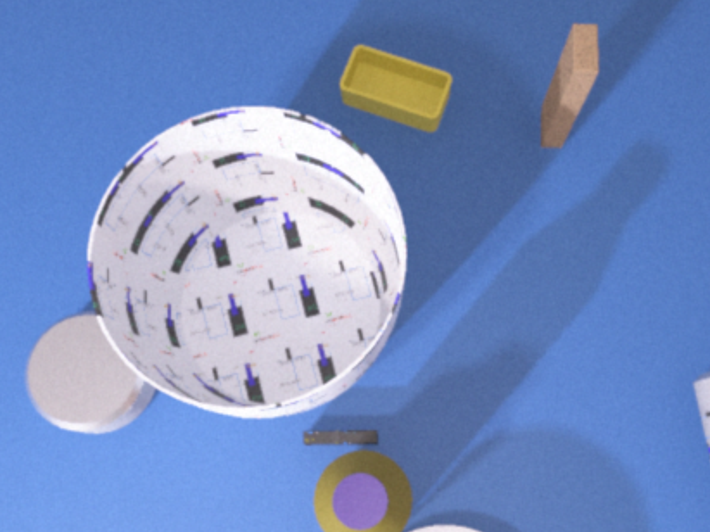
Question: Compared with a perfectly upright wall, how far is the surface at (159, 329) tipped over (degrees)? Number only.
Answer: 12

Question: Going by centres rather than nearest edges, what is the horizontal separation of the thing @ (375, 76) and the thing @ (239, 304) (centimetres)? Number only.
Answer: 20

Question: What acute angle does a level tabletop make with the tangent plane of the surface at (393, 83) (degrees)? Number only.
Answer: 1

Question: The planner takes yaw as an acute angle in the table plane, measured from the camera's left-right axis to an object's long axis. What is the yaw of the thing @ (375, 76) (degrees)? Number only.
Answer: 21

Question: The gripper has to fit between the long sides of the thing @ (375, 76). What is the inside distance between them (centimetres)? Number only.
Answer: 4

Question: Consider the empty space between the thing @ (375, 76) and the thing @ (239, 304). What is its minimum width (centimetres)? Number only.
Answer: 9

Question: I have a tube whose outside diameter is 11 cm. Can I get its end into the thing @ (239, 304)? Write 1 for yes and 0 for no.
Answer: 1

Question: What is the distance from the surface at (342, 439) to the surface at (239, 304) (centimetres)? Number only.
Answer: 13

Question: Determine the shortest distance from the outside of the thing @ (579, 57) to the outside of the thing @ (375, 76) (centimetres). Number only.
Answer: 7

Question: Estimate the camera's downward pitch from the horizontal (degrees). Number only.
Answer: 73

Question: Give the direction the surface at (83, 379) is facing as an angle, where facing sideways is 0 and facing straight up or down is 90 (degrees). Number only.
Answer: 90

